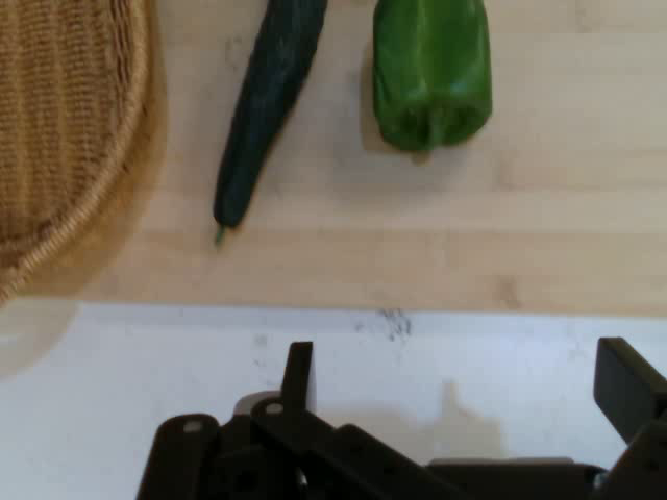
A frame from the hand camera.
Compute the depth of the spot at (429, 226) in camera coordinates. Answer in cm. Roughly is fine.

38 centimeters

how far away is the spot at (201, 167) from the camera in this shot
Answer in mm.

398 millimeters

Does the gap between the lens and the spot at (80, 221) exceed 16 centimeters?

yep

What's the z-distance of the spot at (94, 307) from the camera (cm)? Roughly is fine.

41 centimeters

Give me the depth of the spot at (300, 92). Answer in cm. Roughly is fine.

39 centimeters

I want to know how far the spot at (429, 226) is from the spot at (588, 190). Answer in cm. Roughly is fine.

9 centimeters

